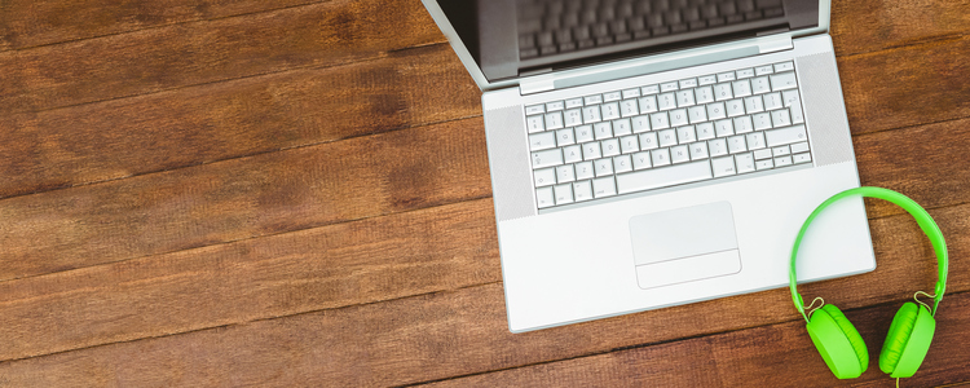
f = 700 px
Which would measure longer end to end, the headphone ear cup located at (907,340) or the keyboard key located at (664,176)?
Going with the keyboard key.
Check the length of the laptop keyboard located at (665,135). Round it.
28 cm end to end.
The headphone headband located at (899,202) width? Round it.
Looks like 14 cm.
